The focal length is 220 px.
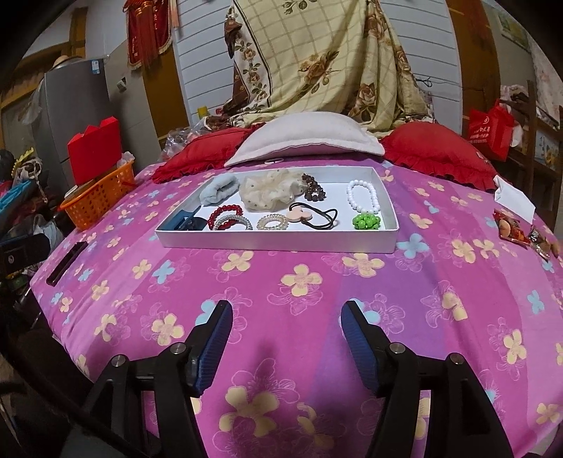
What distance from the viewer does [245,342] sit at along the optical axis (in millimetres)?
172

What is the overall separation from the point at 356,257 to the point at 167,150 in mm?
1063

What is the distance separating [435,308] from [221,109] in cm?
138.8

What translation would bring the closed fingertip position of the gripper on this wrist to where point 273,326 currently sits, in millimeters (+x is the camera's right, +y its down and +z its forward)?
(-10, 30, 52)

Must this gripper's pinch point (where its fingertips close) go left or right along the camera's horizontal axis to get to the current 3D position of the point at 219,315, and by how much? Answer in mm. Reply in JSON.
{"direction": "left", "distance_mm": 32}

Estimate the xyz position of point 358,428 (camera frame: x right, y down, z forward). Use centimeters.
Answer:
(5.0, 11.9, 10.2)

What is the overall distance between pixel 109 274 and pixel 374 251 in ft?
1.305

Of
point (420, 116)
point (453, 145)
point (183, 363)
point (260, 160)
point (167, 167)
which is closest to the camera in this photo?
point (183, 363)

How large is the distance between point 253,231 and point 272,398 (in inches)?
7.06

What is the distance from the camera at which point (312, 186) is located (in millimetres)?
364

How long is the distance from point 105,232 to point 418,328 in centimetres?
64.2

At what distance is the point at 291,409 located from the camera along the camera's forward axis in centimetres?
12.3

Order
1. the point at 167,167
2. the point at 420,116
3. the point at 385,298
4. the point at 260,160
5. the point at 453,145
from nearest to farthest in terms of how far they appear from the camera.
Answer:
the point at 385,298 < the point at 453,145 < the point at 260,160 < the point at 167,167 < the point at 420,116

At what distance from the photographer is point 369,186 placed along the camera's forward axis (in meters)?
0.351

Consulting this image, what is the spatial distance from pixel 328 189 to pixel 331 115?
32.8cm

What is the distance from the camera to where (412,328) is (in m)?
0.152

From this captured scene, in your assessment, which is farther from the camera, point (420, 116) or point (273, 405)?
point (420, 116)

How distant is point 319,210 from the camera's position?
310mm

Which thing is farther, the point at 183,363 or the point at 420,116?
the point at 420,116

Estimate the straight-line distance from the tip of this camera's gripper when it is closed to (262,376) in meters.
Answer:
0.065

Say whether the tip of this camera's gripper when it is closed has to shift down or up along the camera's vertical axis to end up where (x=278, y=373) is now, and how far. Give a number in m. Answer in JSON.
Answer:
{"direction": "down", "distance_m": 0.057}

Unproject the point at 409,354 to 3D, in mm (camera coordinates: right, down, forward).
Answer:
(49, 41, 67)

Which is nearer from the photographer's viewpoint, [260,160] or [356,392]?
[356,392]

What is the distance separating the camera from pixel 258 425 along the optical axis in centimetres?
11.5

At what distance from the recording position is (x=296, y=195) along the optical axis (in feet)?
1.195

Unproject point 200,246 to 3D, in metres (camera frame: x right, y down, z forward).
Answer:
(-0.115, -0.006, 0.287)

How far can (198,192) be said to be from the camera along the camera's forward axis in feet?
1.305
